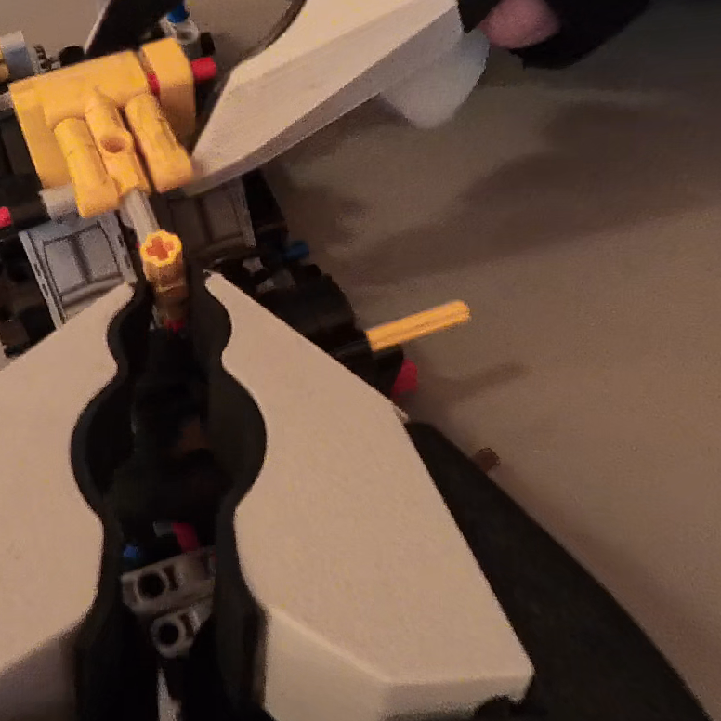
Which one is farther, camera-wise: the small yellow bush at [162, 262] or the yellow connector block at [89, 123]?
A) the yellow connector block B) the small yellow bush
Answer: A
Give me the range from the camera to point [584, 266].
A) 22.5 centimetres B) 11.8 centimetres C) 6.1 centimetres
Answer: A
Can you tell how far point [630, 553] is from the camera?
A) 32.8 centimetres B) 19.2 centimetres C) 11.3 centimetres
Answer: B
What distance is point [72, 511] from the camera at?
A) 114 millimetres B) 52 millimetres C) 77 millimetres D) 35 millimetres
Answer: C
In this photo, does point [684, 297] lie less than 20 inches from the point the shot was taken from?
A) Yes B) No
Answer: A
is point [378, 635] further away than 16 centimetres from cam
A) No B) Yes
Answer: A
